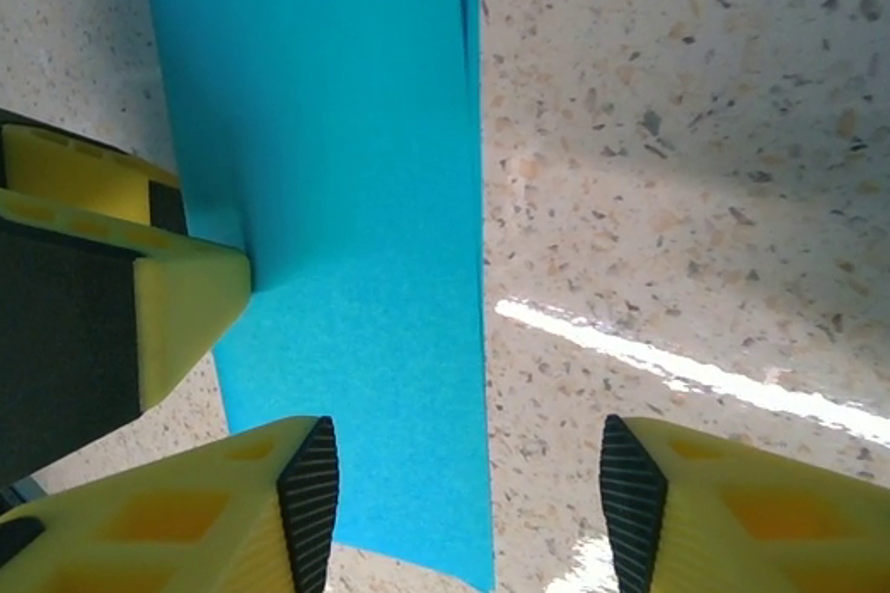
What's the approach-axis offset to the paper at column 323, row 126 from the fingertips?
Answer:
Approx. 0.080 m.
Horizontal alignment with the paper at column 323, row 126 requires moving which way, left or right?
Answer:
Left.
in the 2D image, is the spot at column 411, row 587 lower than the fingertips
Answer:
Yes.
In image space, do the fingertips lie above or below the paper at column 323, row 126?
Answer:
Below.
